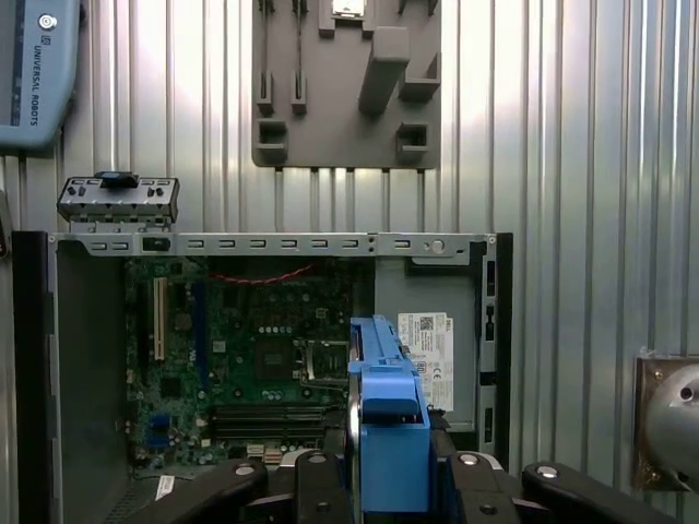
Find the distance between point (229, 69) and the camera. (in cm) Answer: 47.3 centimeters
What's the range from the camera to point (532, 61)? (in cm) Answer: 48.8 centimeters
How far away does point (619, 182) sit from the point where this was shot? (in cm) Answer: 49.8 centimeters
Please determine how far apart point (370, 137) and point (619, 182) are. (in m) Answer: 0.295 meters
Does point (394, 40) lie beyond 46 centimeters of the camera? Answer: No
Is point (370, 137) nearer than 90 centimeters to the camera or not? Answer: Yes
